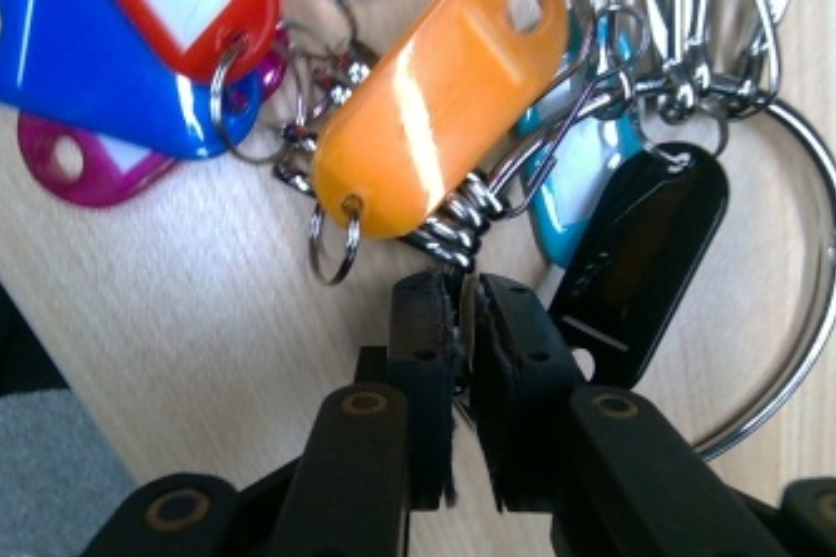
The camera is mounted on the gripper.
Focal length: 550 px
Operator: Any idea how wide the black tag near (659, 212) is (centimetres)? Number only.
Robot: 2
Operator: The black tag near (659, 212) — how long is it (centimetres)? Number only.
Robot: 4
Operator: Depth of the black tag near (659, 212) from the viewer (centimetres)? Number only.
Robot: 10
